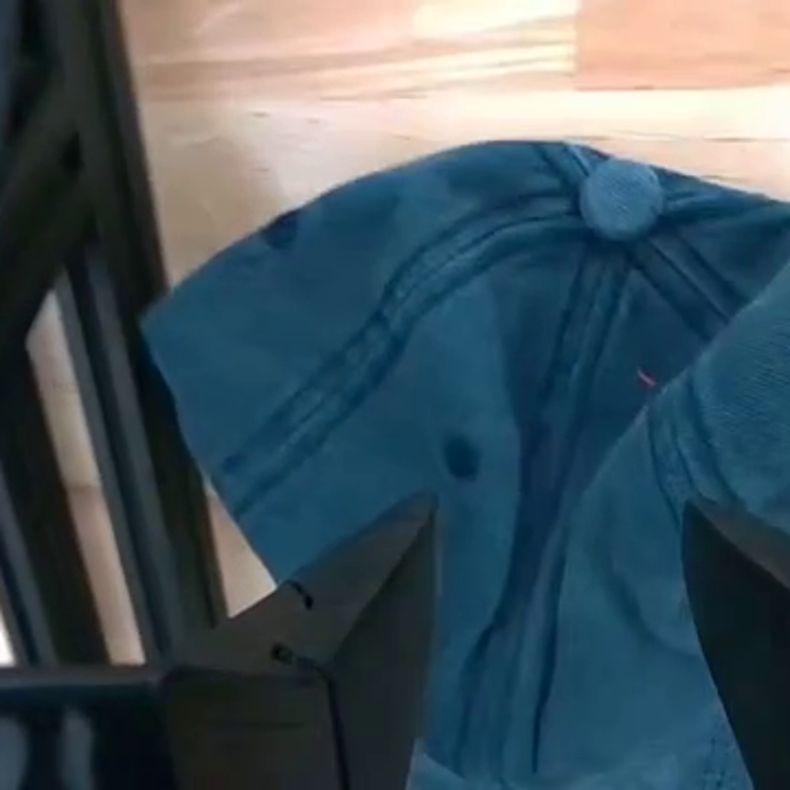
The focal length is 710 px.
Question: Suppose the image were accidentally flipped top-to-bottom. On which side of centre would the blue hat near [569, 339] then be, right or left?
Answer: Right

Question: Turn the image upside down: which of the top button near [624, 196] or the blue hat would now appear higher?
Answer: The blue hat

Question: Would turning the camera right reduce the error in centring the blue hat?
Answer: Yes

